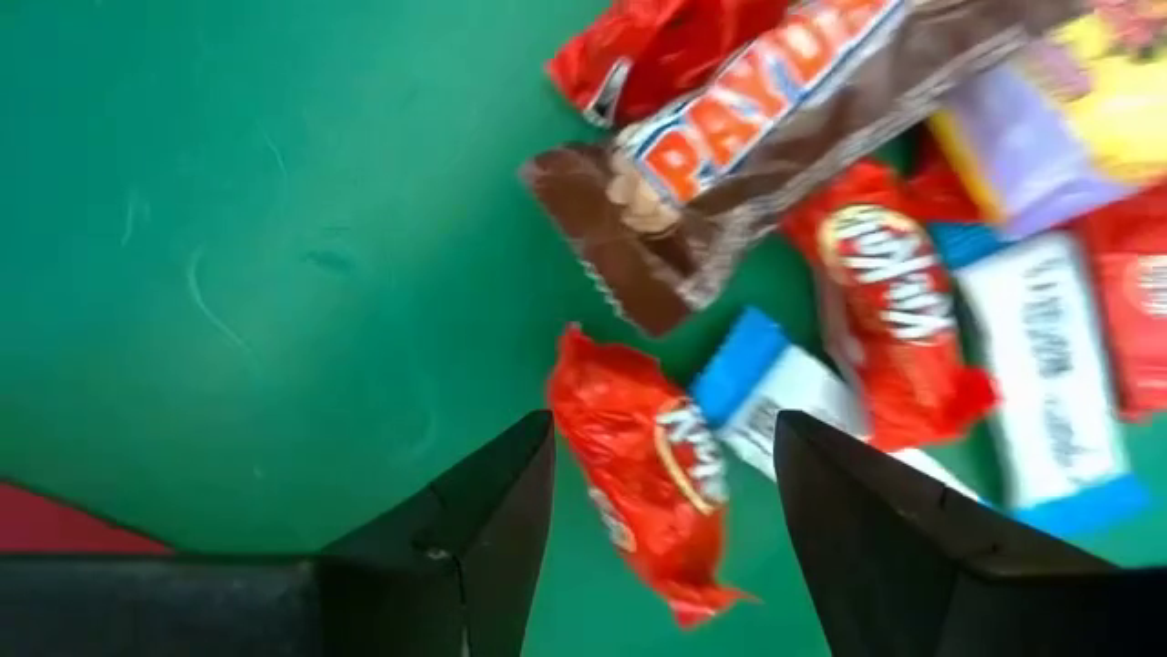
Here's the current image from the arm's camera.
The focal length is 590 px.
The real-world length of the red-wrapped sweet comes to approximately 8 cm.
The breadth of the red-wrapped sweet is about 3 cm.
